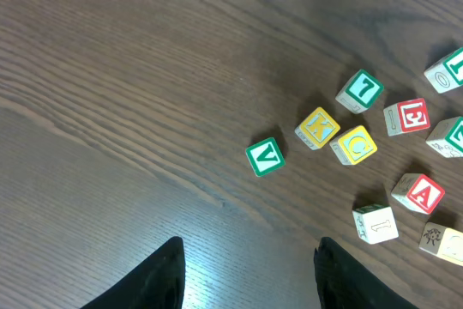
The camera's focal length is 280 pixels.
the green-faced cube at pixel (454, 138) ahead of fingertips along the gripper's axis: 18.1 centimetres.
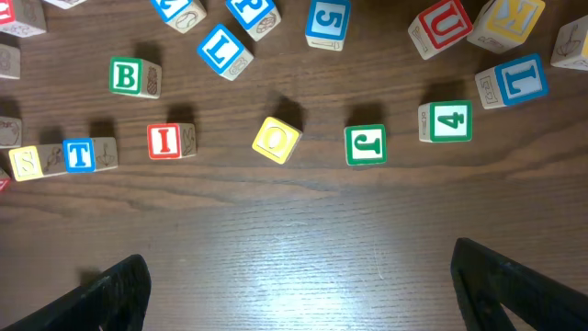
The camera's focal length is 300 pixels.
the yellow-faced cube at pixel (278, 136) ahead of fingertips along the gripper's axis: 15.4 centimetres.
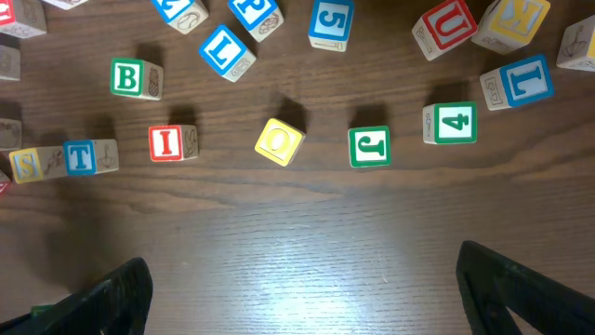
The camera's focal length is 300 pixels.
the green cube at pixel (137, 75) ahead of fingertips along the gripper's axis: 18.6 centimetres.
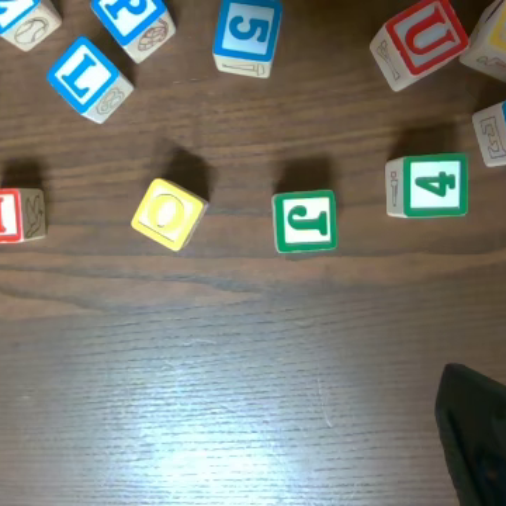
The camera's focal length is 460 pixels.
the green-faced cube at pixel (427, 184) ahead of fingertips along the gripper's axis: 14.4 centimetres.
